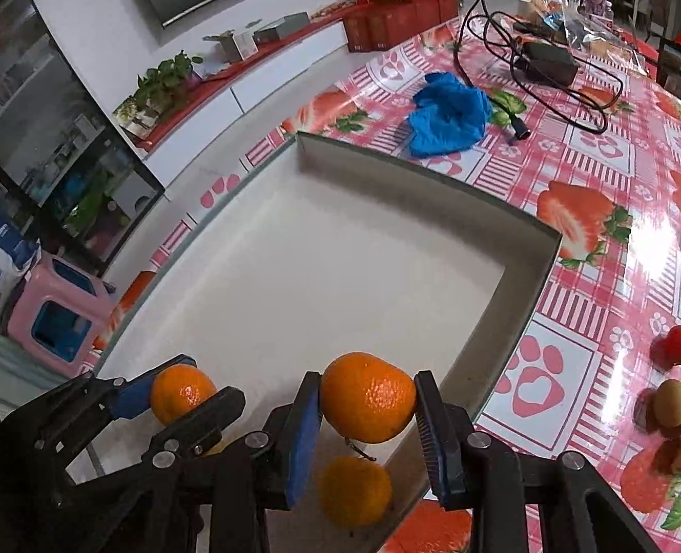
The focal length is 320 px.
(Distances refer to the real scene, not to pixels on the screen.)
| Euclidean distance pixel x=634, y=262 to pixel x=504, y=72 | 0.293 metres |
| camera-to-pixel x=572, y=358 distance | 0.135 metres |
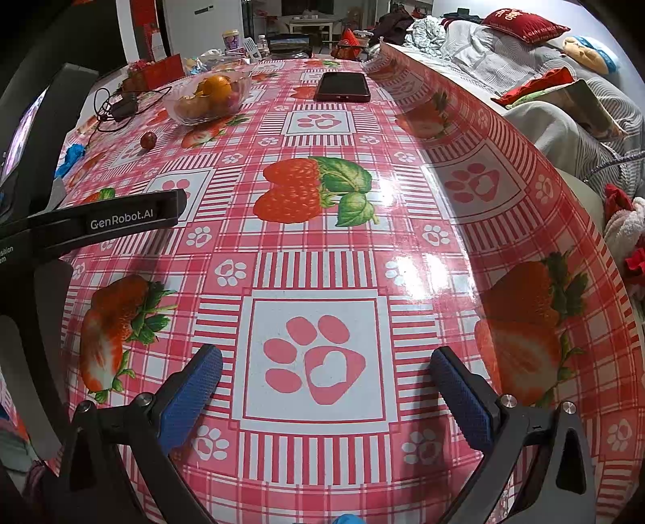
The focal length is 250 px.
| Euclidean distance pixel x=500, y=271 to pixel x=256, y=107 | 0.326 metres |
| camera-to-pixel x=211, y=459 distance | 0.082 metres |
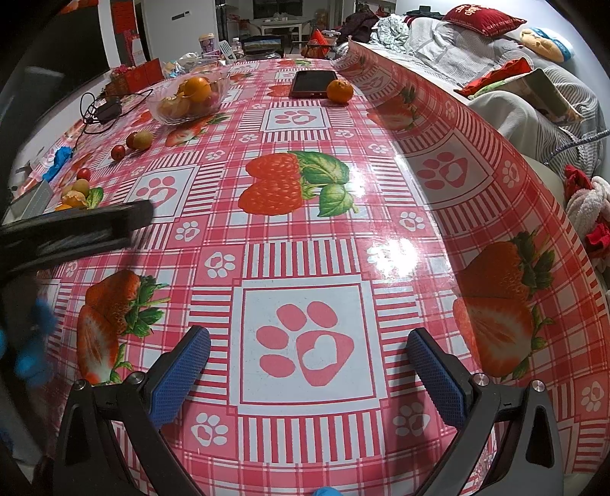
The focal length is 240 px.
| Euclidean distance pixel x=451, y=332 to pixel x=182, y=436 | 0.153 metres |
| camera-to-pixel x=437, y=274 distance | 0.129 metres |
